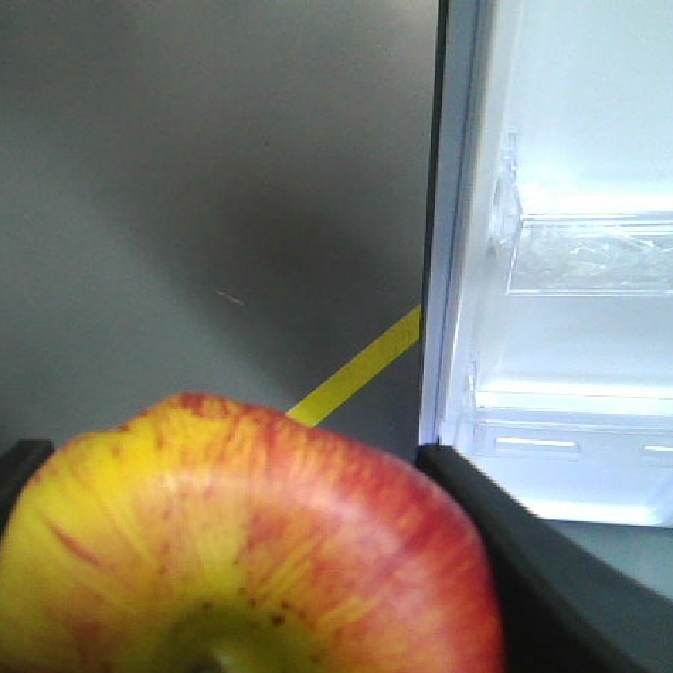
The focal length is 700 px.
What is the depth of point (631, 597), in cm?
7.7
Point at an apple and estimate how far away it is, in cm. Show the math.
Position in the image: (218, 539)
Edges: (4, 536), (478, 536)
Size in the image = 478 - 4 = 474 px
True size ≈ 5.9 cm
Distance from the camera = focal length · true size / size in the image = 700 · 5.9 / 474 = 8.7 cm
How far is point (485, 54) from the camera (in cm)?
41.2
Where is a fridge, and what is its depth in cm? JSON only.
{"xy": [558, 305], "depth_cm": 62.3}
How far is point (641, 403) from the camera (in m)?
0.713
